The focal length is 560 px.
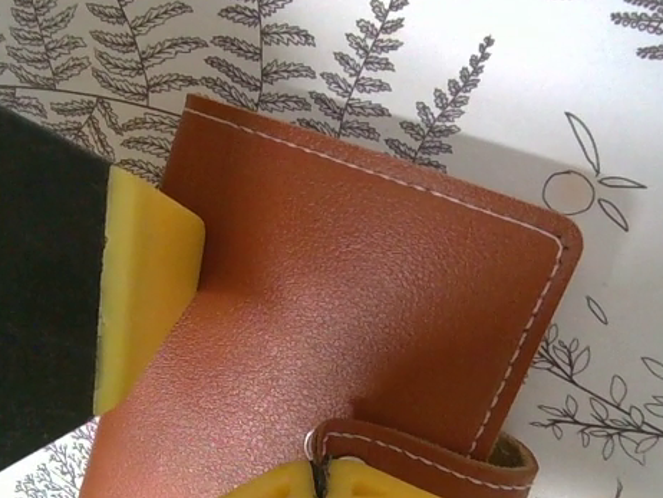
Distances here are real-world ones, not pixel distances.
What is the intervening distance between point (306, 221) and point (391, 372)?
0.100 feet

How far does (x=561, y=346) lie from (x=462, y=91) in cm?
5.0

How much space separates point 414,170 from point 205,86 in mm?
50

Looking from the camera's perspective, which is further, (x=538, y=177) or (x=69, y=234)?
(x=538, y=177)

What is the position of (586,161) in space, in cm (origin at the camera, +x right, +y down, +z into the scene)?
(4.4, -1.5, 10.0)

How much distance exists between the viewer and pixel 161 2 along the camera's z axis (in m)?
0.118

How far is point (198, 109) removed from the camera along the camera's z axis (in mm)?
108

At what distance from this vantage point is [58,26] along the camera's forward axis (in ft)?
0.412

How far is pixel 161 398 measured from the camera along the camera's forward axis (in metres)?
0.112

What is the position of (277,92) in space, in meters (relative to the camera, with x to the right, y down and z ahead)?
(-0.011, -0.031, 0.113)

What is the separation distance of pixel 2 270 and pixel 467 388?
0.071m

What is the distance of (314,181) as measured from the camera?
3.95 inches

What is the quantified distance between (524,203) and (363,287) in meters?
0.030

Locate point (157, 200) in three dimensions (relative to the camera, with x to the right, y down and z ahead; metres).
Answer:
(-0.025, -0.007, 0.081)

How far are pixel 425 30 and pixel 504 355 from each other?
2.36 inches

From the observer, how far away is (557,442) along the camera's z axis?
10.4 centimetres

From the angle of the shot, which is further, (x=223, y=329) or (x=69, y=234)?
(x=223, y=329)

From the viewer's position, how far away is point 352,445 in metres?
0.093

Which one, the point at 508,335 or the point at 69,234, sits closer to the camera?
the point at 69,234

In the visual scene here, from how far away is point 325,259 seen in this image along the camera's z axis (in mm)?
100

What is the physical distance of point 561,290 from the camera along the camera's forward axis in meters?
0.090
